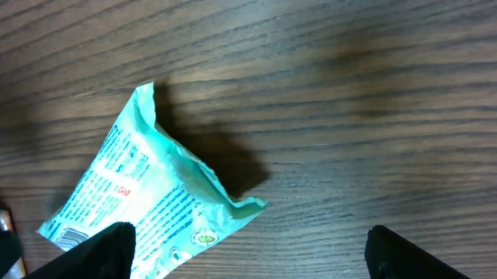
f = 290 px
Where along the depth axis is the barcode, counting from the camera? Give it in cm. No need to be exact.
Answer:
16
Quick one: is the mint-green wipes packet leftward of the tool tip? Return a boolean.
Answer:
True
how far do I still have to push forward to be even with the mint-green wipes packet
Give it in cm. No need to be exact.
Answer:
4
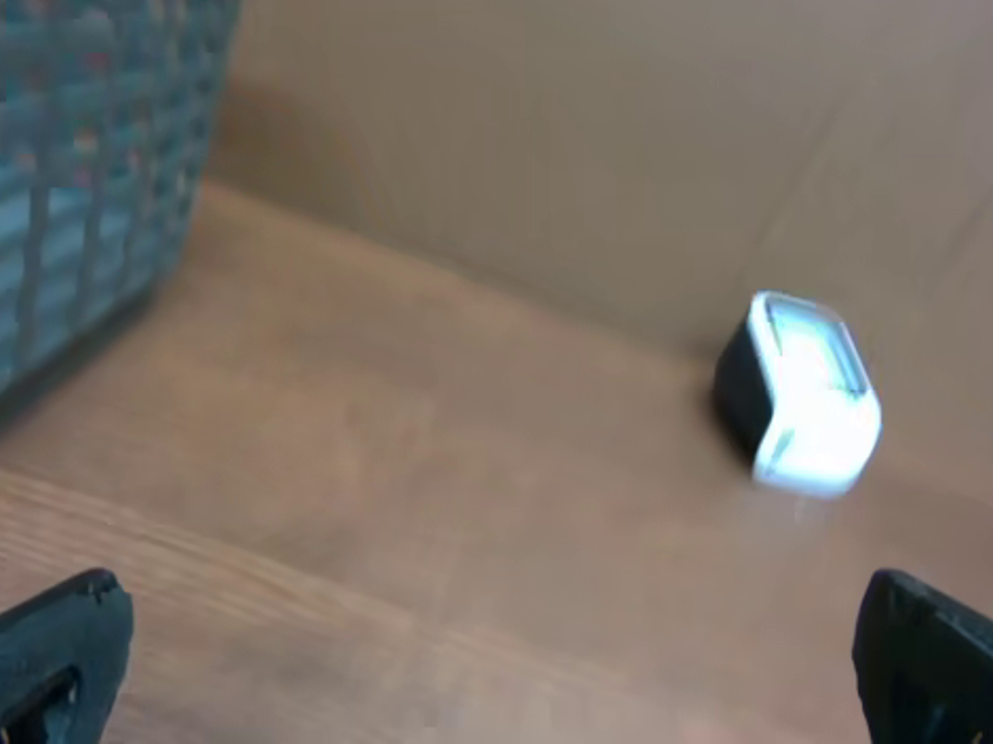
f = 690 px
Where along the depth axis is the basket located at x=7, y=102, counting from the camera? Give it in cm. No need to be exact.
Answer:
21
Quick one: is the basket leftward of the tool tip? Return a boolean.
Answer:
True
